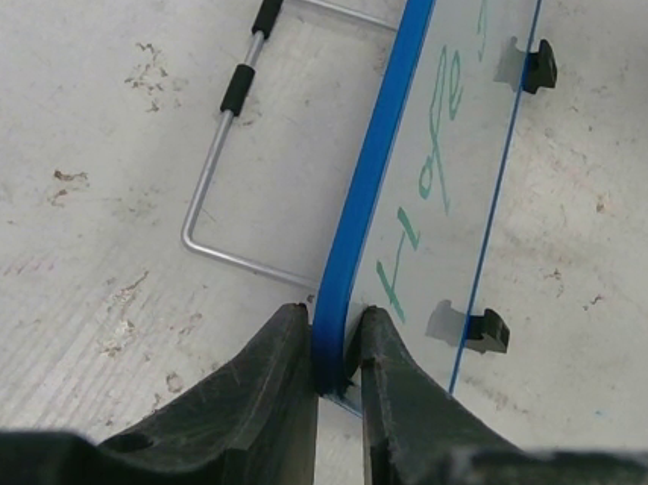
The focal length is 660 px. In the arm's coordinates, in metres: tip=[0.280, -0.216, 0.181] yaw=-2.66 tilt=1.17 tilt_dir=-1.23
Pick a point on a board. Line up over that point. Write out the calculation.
Board: at (402, 264)
Where the gripper would land: (238, 371)
Gap right in the picture ≈ 0.018 m
Gap up in the picture ≈ 0.015 m
Picture right, in the arm's axes = (cos(yaw), sin(yaw)) = (cos(-2.66), sin(-2.66)) = (-0.886, -0.463)
Picture up, in the arm's axes = (-sin(yaw), cos(yaw)) = (0.463, -0.886)
Move = gap right · picture right + gap up · picture up = 0.018 · (-0.886, -0.463) + 0.015 · (0.463, -0.886) = (-0.009, -0.022) m
Target = tip + move = (0.280, -0.216) + (-0.009, -0.022) = (0.271, -0.238) m
Distance to move = √((-0.009)² + (-0.022)²) = 0.024 m
Lined up before the move (within 0.02 m)? 0.024 ≥ 0.02, so no
